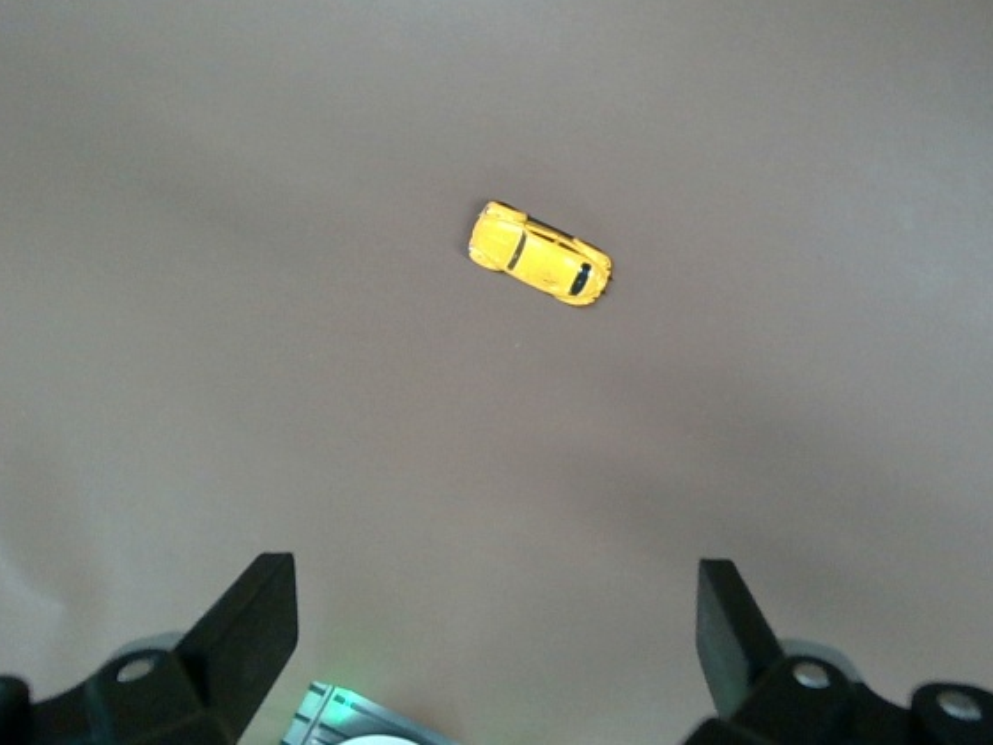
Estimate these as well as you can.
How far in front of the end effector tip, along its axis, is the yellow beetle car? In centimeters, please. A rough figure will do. ~34 cm
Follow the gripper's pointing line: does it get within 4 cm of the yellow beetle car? no
